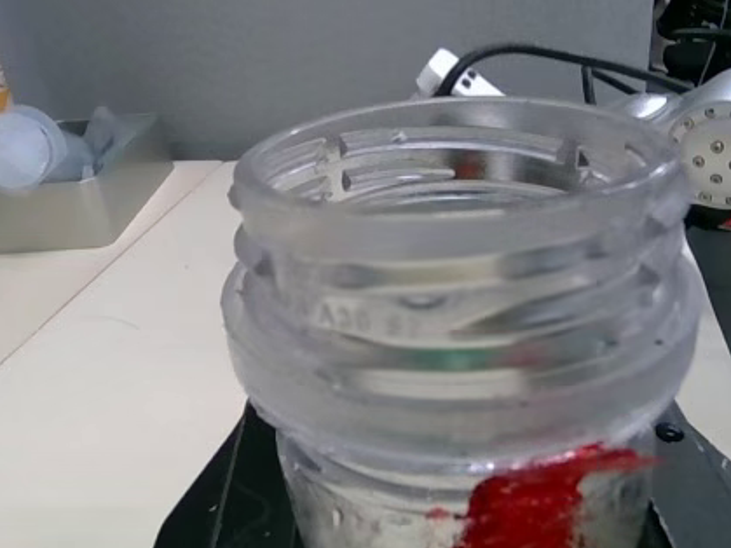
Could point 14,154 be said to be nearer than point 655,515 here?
No

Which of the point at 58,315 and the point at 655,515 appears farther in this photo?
the point at 58,315

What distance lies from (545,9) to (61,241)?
17.19 inches

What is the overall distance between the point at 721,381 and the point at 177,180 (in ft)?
1.615

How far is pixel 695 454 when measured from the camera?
69mm

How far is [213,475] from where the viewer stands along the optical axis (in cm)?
6.7

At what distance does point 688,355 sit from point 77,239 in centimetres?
52.1

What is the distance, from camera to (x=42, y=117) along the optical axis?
0.500 m

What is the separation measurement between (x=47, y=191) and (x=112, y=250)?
0.201ft

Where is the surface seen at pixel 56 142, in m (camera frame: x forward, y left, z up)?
(0.501, 0.223, 0.095)

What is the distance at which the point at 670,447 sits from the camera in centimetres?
6.9

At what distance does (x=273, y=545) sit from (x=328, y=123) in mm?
42

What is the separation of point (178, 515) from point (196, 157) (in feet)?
2.292

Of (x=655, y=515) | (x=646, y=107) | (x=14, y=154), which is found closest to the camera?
(x=655, y=515)

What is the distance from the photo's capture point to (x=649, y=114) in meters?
0.347

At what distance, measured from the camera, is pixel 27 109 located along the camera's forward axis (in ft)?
1.639

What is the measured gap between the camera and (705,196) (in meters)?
0.339

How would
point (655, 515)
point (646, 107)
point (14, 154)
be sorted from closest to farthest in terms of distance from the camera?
point (655, 515)
point (646, 107)
point (14, 154)

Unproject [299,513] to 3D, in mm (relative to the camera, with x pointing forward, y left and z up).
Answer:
(63, 6, -22)

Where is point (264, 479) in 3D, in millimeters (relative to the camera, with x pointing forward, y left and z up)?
(67, 10, -20)

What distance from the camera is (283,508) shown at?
64mm

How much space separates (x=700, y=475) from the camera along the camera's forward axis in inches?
2.61
